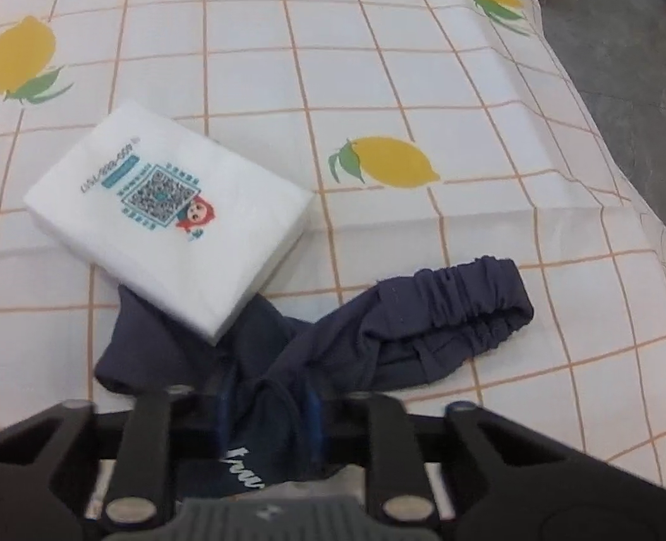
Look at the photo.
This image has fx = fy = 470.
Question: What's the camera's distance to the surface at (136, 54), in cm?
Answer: 22.0 cm

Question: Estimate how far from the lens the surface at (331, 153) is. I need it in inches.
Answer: 8.4 in

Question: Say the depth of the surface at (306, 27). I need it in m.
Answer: 0.247 m

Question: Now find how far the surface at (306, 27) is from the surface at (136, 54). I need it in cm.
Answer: 9.8 cm

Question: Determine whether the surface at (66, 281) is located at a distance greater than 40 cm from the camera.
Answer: no

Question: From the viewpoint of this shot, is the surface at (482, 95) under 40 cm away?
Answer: yes

